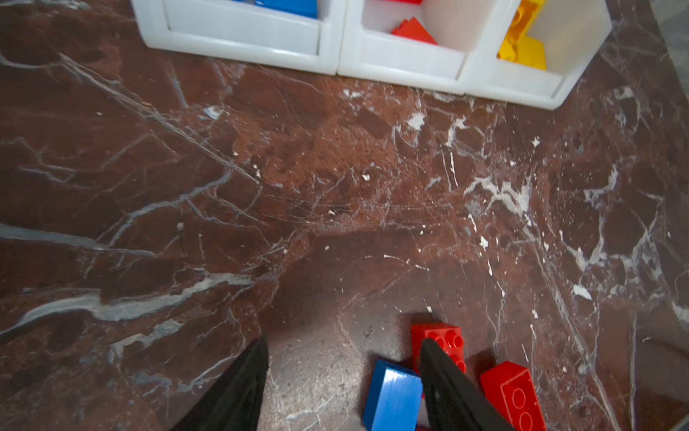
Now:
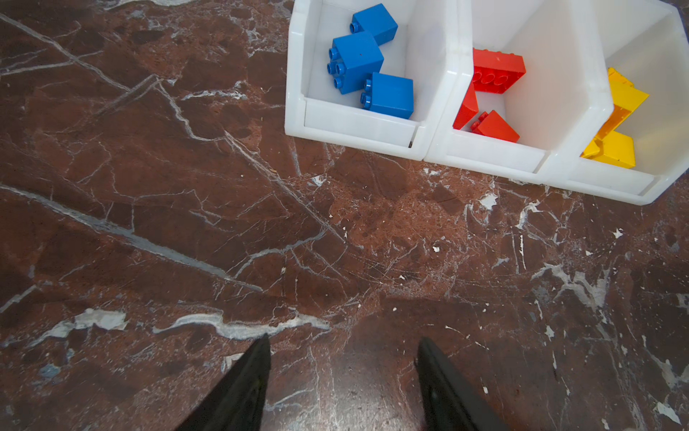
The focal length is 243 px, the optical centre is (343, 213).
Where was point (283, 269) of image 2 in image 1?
[180, 225]
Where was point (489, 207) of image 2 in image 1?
[417, 127]
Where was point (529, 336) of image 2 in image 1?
[465, 250]
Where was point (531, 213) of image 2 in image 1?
[459, 129]
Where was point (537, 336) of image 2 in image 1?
[473, 248]
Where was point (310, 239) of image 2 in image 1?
[211, 184]
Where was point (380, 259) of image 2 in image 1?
[304, 196]
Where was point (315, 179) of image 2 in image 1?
[209, 111]
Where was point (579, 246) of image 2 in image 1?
[503, 157]
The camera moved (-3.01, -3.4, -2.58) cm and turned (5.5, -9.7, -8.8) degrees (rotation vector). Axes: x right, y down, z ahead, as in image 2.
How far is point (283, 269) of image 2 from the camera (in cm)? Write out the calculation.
Match in image 1: (180, 225)
Lens distortion: small
Corrected for the turn = (180, 225) rotated by (-5.5, 9.7, 8.8) degrees = (232, 226)
Disparity in x = 232 - 283 = -51 px
Pixels from centre = 232 - 343 = -111 px
Depth = (focal length · move right - pixels from centre · move ahead) / disparity = (243 · (-3.01) - (-111) · (-2.58)) / (-51) = (-731.43 - 286.38) / (-51) = -1017.81 / (-51) = 20.0 cm
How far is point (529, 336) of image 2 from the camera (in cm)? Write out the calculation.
Match in image 1: (465, 250)
Lens distortion: small, but non-square pixels can throw off triangulation
Estimated depth ≈ 22.0 cm
